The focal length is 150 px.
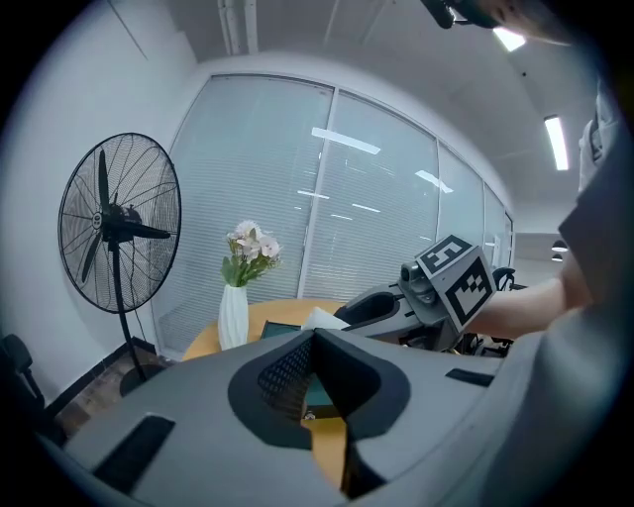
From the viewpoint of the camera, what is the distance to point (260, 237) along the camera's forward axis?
0.31 meters

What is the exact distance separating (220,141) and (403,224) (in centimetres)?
143.1

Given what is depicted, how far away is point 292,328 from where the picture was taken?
43.9cm

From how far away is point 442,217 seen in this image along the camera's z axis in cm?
112.2

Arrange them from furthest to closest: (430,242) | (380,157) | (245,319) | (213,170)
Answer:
(430,242) → (380,157) → (213,170) → (245,319)

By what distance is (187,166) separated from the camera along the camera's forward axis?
722 mm

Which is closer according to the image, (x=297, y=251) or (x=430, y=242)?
(x=297, y=251)

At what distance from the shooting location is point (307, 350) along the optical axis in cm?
9.0

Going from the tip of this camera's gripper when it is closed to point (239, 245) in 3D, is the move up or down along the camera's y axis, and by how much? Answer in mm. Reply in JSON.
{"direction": "up", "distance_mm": 71}

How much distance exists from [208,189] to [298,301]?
35.12 inches

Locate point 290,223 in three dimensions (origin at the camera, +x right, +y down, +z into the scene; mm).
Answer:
(-158, -182, 884)

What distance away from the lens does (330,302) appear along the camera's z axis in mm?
936

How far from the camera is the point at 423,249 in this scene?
1.10 metres

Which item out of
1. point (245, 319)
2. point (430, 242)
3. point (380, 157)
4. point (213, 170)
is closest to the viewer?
point (245, 319)

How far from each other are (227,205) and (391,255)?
3.803ft

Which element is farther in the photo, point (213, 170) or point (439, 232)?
point (439, 232)

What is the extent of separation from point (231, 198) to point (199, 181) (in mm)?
263

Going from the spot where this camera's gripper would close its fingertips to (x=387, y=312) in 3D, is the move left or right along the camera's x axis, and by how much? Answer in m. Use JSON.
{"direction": "right", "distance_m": 0.094}

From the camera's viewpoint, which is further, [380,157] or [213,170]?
[380,157]

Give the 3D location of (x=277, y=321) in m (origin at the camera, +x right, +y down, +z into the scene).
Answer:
(-0.163, 0.285, 0.582)

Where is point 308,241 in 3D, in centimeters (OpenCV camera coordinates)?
(-5.1, -7.5, 91.1)

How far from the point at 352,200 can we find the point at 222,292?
102.2 cm

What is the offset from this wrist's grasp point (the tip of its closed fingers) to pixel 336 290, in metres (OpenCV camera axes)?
(0.120, 0.195, 0.860)

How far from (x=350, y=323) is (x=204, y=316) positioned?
104.3 centimetres

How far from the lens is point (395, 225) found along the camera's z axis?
1.02 m

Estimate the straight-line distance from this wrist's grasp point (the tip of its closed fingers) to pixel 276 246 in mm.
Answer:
251

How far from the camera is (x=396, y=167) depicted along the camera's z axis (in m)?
1.00
